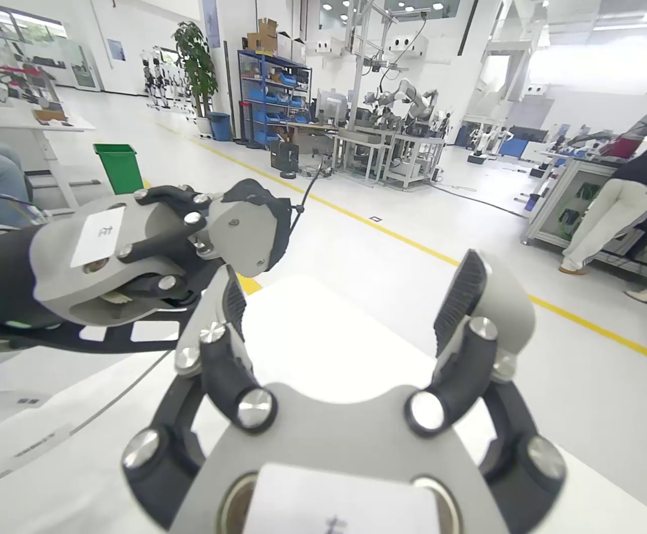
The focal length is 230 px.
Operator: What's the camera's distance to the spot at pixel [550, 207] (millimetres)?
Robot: 2385 millimetres.
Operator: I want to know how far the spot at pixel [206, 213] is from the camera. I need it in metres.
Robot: 0.131 metres.
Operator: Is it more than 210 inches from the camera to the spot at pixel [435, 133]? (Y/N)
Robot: N.
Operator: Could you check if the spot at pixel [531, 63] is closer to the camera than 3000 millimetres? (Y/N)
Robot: N.
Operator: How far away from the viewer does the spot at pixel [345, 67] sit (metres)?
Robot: 4.569 metres.
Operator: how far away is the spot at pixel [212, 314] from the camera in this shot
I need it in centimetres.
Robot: 8.6 centimetres.
